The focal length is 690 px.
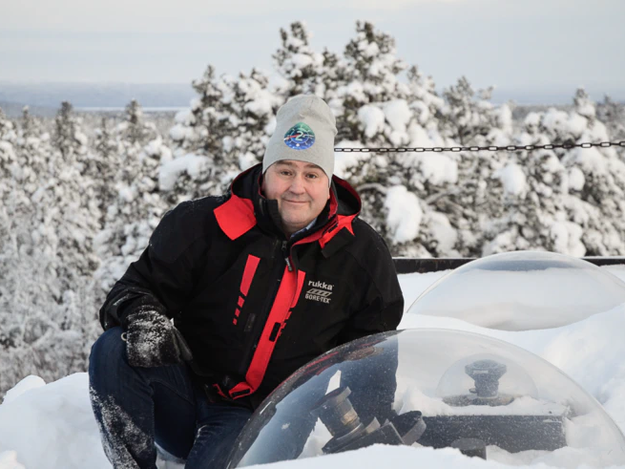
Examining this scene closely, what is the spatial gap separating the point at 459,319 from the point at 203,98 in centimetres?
1696

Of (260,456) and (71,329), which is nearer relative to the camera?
(260,456)

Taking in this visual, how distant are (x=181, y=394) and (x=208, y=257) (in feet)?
1.74

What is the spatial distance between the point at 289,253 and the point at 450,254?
17718 mm

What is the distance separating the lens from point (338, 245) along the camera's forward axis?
2.72 metres

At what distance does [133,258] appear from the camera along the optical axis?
21044 mm

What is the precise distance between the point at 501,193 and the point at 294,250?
19129mm

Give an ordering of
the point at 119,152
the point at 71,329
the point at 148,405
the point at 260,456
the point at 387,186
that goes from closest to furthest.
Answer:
the point at 260,456 < the point at 148,405 < the point at 387,186 < the point at 71,329 < the point at 119,152

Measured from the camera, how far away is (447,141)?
21524mm

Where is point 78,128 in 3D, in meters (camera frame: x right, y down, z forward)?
(-15.31, -6.94, 45.08)

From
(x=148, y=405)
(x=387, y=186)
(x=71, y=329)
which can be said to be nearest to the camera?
(x=148, y=405)

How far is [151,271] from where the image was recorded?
8.77 feet

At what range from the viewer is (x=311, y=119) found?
2.74 metres

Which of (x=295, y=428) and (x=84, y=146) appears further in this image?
(x=84, y=146)

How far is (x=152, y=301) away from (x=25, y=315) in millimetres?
29195

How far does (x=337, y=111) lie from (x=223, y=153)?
132 inches

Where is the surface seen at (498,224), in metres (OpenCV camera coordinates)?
(5.81, -0.30, 21.32)

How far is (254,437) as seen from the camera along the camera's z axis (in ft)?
6.36

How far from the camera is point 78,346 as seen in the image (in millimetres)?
29056

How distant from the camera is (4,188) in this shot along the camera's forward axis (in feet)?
103

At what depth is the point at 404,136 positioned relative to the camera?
17.2 metres

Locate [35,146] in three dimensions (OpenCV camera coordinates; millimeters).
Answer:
(-15057, -4778, 37485)

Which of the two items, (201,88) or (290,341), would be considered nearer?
(290,341)
